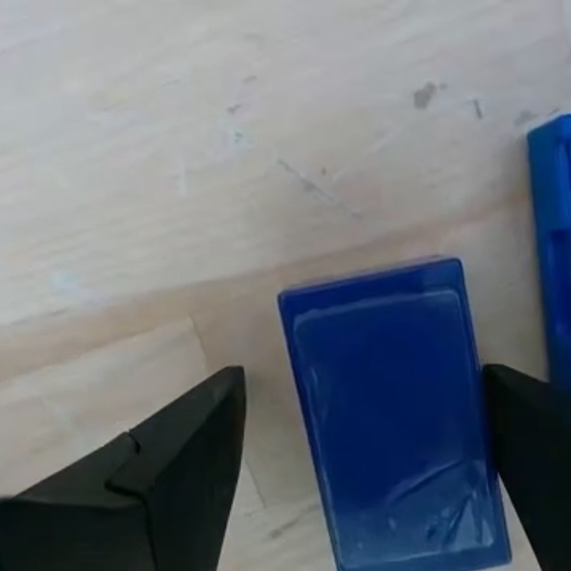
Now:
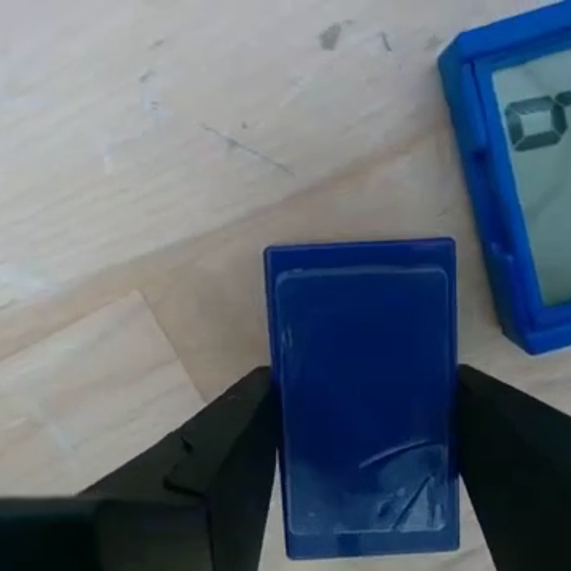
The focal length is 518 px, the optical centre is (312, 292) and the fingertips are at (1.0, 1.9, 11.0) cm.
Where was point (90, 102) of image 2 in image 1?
[174, 125]
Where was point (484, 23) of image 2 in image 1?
out of view
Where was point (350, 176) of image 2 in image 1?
[420, 234]
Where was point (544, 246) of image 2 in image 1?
out of view
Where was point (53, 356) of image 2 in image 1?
[94, 369]
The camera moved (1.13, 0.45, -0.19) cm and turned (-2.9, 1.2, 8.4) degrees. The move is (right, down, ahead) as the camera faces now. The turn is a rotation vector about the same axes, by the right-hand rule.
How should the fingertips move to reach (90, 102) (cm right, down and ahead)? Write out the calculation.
Same point in image 1: (174, 125)
Lens distortion: small
Without the rotation = (174, 125) rotated by (2.9, -1.2, -8.4) degrees = (134, 118)
Shift in x = 134 − 90 = 44 px
Pixels from centre = 134 − 312 = -178 px
Depth = (focal length × move right − pixels from centre × move ahead) ÷ shift = (518 × 1.13 − (-178) × (-0.19)) ÷ 44 = (585.34 − 33.82) ÷ 44 = 551.52 ÷ 44 = 12.5 cm
Right of the camera = (x − centre x) × depth ÷ focal length = (90 − 312) × 12.5 ÷ 518 = -5.4 cm
Down from the camera = (y − centre y) × depth ÷ focal length = (102 − 292) × 12.5 ÷ 518 = -4.6 cm
Offset = (right, down, depth) − fingertips = (-5.4, -4.6, 12.5) − (1.0, 1.9, 11.0) = (-6.4, -6.5, 1.5) cm
Between the fingers? no
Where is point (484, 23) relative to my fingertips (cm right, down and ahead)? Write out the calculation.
Same point in image 1: out of view, so can't triangulate
Depth by eye ≈ 11.3 cm
Right of the camera = (x − centre x) × depth ÷ focal length = (484 − 312) × 11.3 ÷ 518 = 3.8 cm
Down from the camera = (y − centre y) × depth ÷ focal length = (23 − 292) × 11.3 ÷ 518 = -5.9 cm
Offset = (right, down, depth) − fingertips = (3.8, -5.9, 11.3) − (1.0, 1.9, 11.0) = (2.8, -7.8, 0.3) cm
Between the fingers? no
